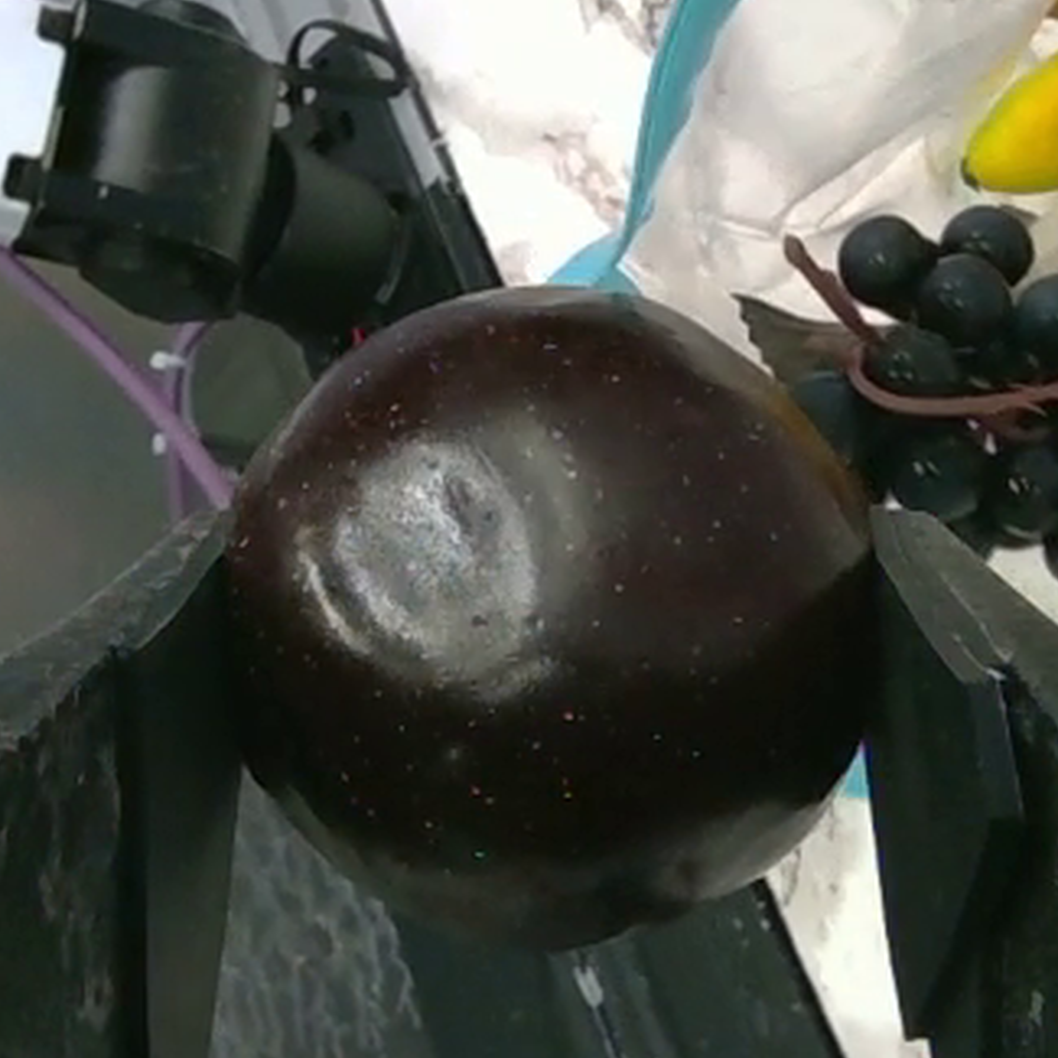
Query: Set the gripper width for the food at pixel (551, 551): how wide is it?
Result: 5.5 centimeters
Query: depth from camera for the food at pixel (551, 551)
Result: 11.3 centimeters
